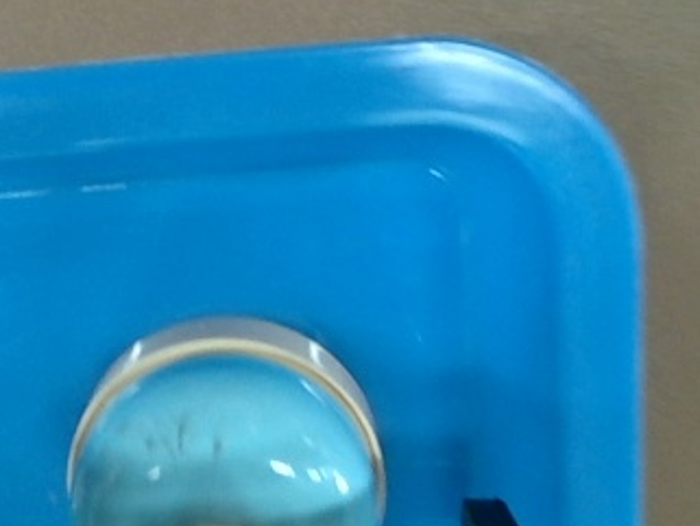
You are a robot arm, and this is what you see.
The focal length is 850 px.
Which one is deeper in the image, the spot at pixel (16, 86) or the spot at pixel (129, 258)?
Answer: The spot at pixel (129, 258)
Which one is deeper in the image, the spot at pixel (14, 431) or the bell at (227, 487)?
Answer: The spot at pixel (14, 431)
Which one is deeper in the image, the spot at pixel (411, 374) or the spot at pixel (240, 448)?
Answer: The spot at pixel (411, 374)
